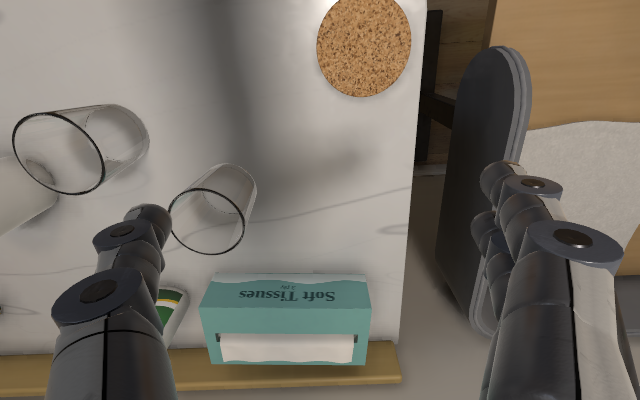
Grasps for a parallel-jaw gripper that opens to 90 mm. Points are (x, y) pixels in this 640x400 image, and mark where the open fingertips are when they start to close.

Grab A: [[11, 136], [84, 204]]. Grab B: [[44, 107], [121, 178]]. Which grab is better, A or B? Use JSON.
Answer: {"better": "B", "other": "slips"}

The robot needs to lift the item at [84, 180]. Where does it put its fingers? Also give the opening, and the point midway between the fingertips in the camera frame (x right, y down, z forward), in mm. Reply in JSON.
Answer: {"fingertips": [[50, 104], [109, 185]], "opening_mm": 90, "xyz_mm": [-243, -53, 300]}

